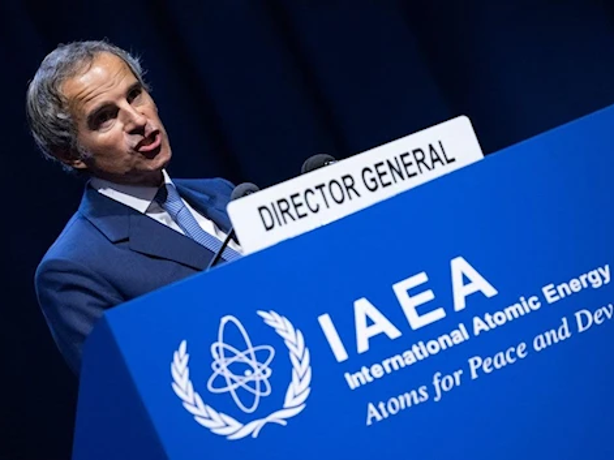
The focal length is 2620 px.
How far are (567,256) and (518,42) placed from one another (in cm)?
573

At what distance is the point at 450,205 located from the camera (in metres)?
4.22

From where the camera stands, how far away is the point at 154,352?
3872 millimetres

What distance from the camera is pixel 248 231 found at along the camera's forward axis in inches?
163

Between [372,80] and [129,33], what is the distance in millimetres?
1014

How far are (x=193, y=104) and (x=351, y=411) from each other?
5.32m

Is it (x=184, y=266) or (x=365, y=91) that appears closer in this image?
(x=184, y=266)

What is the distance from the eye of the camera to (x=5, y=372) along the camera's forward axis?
8.87 m

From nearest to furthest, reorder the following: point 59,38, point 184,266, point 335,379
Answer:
point 335,379, point 184,266, point 59,38

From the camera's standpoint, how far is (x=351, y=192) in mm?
4332

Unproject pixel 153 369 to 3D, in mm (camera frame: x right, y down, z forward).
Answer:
(-226, 205, 3864)

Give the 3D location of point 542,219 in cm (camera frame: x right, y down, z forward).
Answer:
(39, -2, 431)

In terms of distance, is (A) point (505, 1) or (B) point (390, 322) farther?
(A) point (505, 1)

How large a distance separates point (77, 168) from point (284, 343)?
85.7 inches

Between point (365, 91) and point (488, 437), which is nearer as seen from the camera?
point (488, 437)

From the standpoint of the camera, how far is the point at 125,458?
4.07 metres

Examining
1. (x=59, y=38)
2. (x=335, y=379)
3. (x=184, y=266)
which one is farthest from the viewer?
(x=59, y=38)

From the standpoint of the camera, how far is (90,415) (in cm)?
429

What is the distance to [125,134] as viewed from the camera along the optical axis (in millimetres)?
5805

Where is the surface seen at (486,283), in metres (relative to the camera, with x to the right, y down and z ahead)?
(0.29, 0.09, 4.20)

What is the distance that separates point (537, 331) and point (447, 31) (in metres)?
5.87

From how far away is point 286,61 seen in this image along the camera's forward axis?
9.44 metres

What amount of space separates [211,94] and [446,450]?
5.20 m
